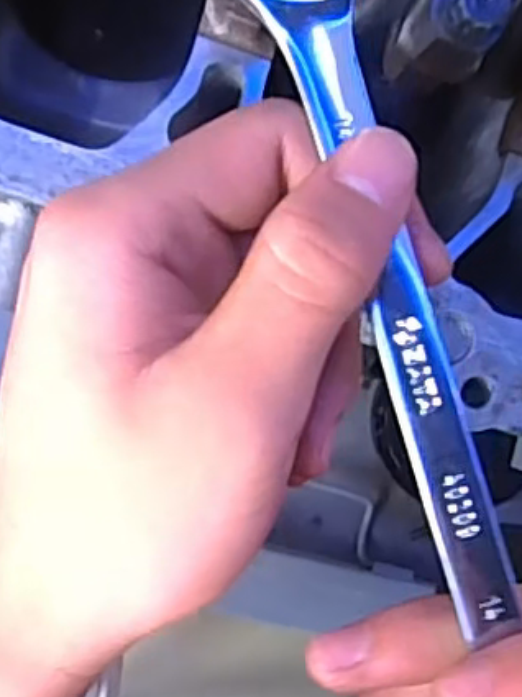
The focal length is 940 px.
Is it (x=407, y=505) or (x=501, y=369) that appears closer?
(x=501, y=369)

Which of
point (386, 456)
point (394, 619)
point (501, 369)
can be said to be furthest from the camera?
point (386, 456)

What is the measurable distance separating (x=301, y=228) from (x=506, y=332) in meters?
0.111

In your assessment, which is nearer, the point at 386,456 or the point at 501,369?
the point at 501,369

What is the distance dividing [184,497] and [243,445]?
0.014m

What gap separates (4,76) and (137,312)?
0.183 m

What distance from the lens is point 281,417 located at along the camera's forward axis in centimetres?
16.0

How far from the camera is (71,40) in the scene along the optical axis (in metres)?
0.325

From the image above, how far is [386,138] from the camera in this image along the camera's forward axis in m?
0.170

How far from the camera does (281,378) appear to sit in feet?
0.518

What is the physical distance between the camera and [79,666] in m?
0.183

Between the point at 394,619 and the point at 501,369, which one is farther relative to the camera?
the point at 501,369

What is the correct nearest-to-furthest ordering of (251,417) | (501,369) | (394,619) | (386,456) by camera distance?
1. (251,417)
2. (394,619)
3. (501,369)
4. (386,456)

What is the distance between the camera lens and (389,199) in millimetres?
167

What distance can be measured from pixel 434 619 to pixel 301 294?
69mm

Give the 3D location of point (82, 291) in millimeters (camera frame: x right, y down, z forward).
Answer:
(-30, -10, 164)

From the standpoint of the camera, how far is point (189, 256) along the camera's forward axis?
0.567 feet

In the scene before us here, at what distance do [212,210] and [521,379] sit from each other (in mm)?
115

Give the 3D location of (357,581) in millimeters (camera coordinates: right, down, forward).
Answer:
(79, 191, 756)

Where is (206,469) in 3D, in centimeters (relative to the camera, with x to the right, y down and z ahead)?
(-0.9, 2.1, 15.9)

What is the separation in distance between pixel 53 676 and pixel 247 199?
9.9 centimetres

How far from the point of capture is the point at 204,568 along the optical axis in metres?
0.169

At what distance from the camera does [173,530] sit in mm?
164
